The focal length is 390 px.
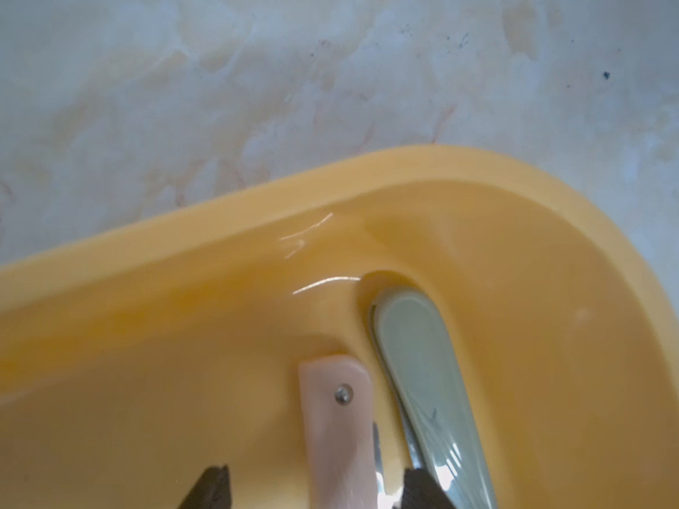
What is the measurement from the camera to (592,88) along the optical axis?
5.90 inches

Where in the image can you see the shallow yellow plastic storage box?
(157, 235)

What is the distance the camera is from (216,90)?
0.109 metres

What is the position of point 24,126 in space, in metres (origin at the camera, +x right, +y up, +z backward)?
(-0.084, 0.032, -0.094)

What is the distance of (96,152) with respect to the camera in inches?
3.90

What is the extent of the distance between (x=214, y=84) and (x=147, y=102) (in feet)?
0.064

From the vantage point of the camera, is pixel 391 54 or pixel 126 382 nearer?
pixel 126 382

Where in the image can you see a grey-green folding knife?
(428, 373)

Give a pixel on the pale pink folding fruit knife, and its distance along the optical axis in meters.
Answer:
[336, 420], 0.098 meters

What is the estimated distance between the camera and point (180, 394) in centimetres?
9.4

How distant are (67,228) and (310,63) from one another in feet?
0.273

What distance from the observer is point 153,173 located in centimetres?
10.3

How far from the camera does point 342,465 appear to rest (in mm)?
98

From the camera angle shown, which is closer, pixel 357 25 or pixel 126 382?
pixel 126 382

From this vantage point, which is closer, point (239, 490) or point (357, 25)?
point (239, 490)

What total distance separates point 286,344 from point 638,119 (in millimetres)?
151

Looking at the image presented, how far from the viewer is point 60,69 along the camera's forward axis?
97mm

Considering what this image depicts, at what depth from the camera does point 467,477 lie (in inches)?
4.42

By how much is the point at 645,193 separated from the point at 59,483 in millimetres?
204

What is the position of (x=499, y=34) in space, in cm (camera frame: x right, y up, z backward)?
(5.4, 7.1, -13.9)
